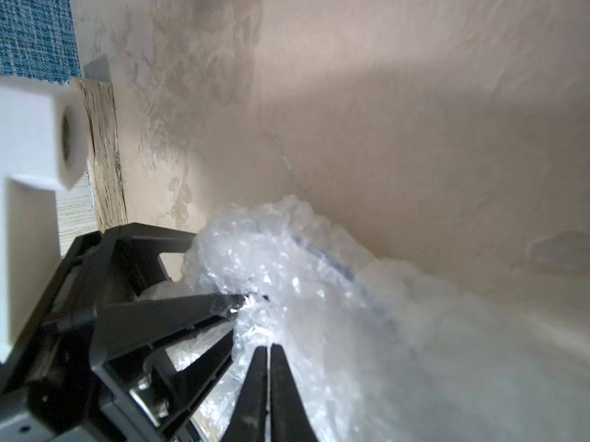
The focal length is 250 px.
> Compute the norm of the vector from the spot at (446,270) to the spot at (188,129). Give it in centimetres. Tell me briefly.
Roughly 20.6 centimeters in a straight line.
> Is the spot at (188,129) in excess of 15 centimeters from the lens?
Yes.
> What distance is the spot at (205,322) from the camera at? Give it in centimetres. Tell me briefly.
11.4 centimeters, roughly.
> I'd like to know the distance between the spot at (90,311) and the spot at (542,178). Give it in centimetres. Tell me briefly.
Close to 16.5 centimeters.
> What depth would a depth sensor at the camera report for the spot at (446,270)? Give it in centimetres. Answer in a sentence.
Its depth is about 11.2 centimeters.
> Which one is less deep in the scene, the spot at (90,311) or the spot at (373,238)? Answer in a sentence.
I'd say the spot at (90,311).
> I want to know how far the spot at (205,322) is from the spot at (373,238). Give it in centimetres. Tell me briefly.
Best guess: 9.0 centimeters.
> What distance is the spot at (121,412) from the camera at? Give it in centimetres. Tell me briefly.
Maybe 8.9 centimeters.
